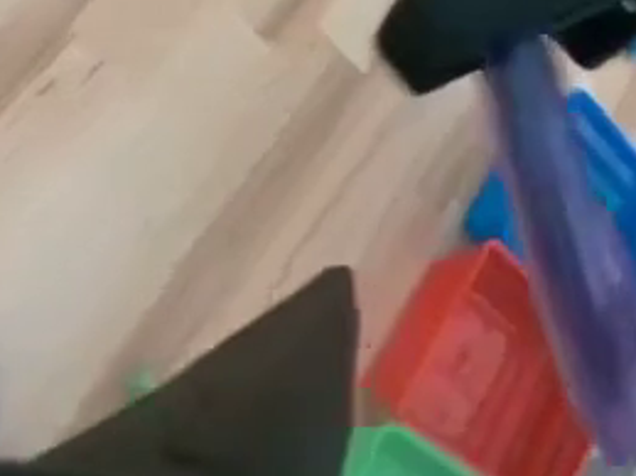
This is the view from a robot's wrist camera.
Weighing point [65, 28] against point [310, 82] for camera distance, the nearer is point [65, 28].
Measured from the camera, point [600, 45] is two hundred sixteen millimetres away.
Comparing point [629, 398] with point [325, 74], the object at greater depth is point [325, 74].
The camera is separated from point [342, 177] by four hundred fifty-nine millimetres.
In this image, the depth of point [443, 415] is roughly five hundred six millimetres.
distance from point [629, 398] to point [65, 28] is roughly three hundred forty-one millimetres
